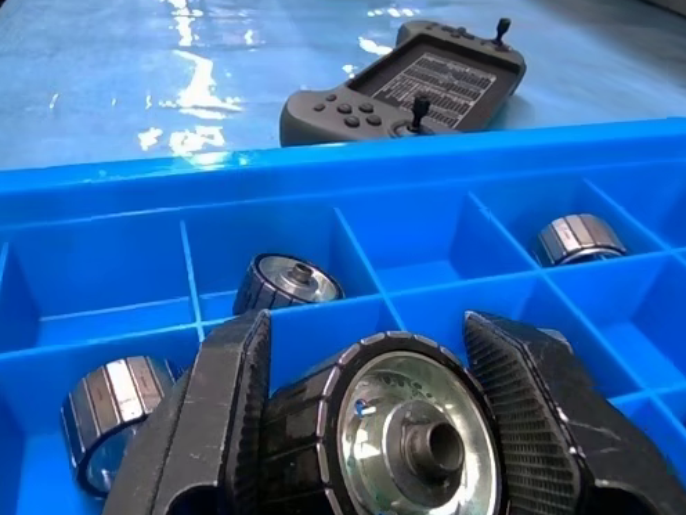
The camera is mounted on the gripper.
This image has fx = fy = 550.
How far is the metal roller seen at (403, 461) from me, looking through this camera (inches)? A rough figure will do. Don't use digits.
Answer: Three inches
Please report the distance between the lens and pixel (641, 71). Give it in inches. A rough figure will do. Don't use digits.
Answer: Eighteen inches
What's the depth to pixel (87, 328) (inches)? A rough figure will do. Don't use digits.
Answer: Seven inches
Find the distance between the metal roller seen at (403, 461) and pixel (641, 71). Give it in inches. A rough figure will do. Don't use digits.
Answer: Nineteen inches
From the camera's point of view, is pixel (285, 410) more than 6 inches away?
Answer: No
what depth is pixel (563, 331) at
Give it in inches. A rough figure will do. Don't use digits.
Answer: Seven inches
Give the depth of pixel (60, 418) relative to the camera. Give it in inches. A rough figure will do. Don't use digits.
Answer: Five inches
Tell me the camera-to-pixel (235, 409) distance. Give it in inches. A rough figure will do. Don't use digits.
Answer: Three inches
